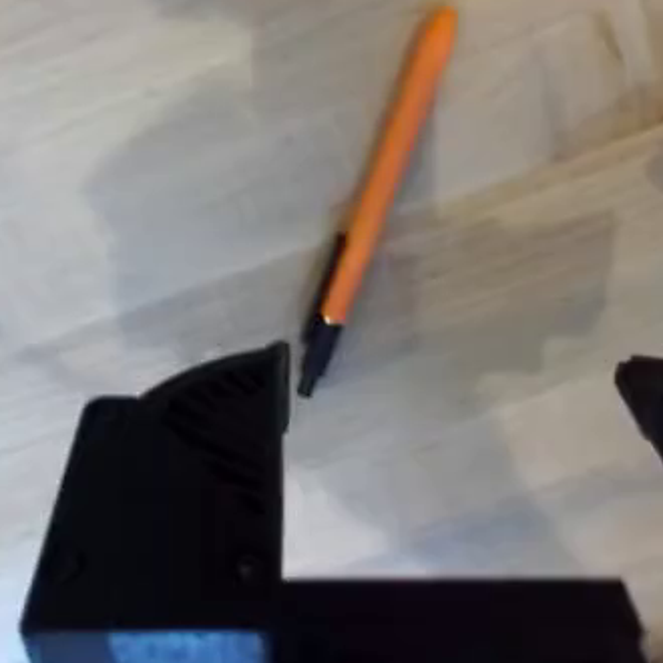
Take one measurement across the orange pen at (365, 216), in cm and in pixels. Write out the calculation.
Real span ≈ 14.3 cm
Endpoints: (297, 390), (448, 9)
Span in pixels = √((448 - 297)² + (390 - 9)²) = 410 px
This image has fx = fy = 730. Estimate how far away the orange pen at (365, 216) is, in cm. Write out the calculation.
Depth = focal length × real span / span in pixels = 730 × 14.3 / 410 = 25.5 cm
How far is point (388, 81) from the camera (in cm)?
25.2
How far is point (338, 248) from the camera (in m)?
0.265
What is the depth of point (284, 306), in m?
0.277
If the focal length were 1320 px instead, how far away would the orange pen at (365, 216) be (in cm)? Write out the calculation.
Depth = focal length × real span / span in pixels = 1320 × 14.3 / 410 = 46.0 cm
